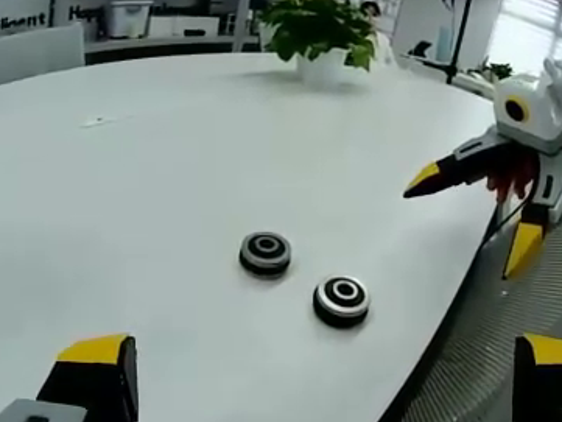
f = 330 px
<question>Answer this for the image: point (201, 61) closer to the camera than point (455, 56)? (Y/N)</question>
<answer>Y.</answer>
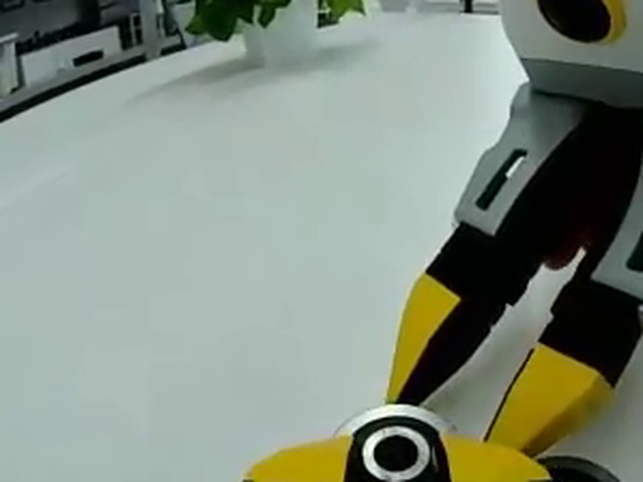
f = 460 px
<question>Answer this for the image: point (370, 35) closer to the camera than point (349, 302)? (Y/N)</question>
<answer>N.</answer>
